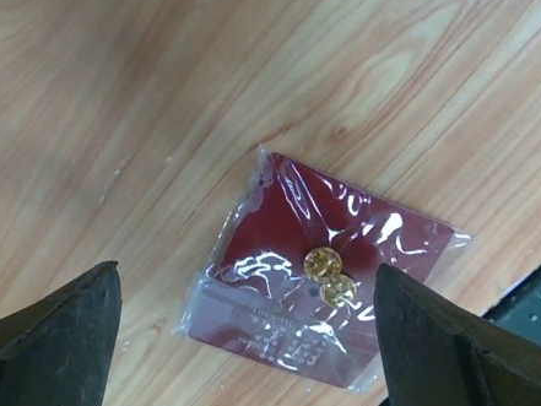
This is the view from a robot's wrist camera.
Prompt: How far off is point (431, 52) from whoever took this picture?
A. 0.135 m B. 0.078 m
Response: A. 0.135 m

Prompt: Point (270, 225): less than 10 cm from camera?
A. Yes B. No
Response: B. No

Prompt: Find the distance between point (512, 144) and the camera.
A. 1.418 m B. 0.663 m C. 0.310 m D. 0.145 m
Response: D. 0.145 m

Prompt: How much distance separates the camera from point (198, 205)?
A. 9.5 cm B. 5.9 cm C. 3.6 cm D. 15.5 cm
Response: D. 15.5 cm

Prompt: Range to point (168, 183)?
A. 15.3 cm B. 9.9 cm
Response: A. 15.3 cm

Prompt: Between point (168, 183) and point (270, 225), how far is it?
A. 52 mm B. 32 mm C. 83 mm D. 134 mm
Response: B. 32 mm

